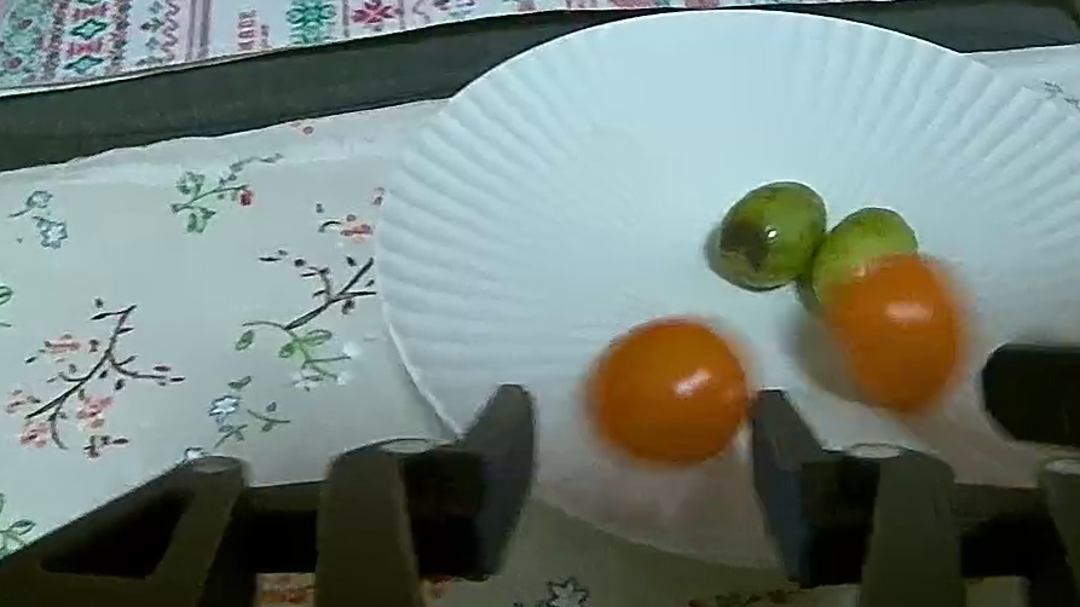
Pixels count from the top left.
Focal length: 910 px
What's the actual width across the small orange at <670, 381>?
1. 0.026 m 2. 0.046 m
1
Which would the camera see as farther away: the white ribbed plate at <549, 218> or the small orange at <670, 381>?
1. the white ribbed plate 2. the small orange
1
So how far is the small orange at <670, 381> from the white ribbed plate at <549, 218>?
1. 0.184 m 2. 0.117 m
2
